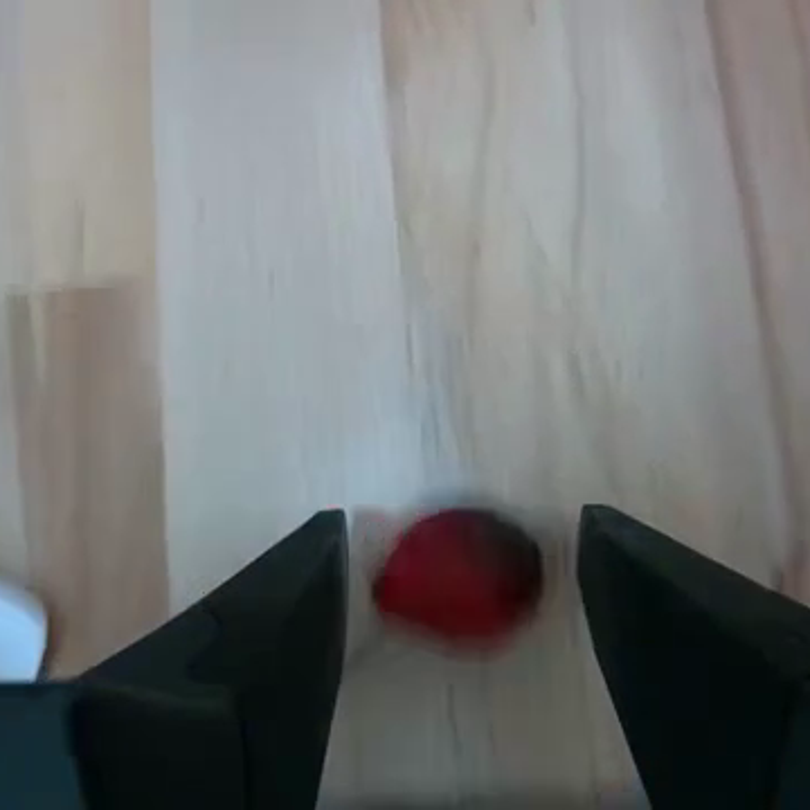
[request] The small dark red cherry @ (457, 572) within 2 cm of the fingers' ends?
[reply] Yep
